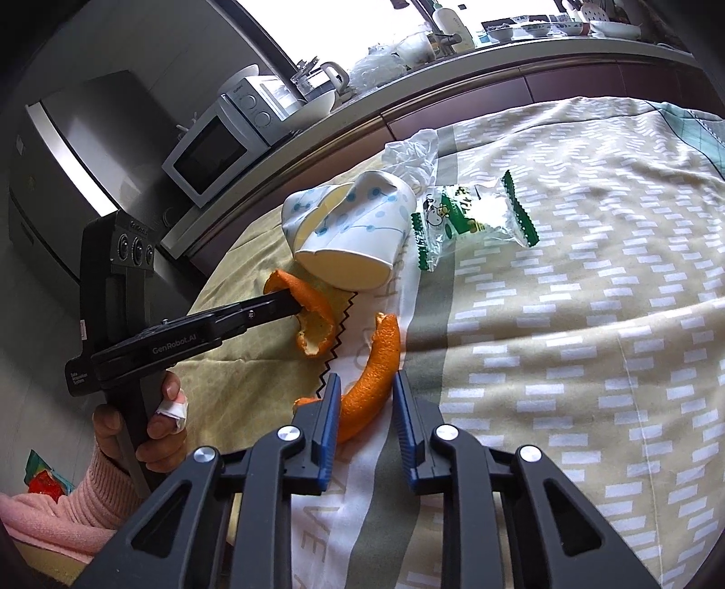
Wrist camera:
How far back from the lens is the spot at pixel 197,302? -> 15.9 inches
Please tell me the depth of the long peel strip at 372,367 as seen from the camera. Not visible? Then just say "can't see it". -> 5.0 inches
Depth of the slick snack wrapper from the viewer? Not visible? Then just say "can't see it". -> 5.6 inches
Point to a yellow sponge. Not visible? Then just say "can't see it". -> can't see it
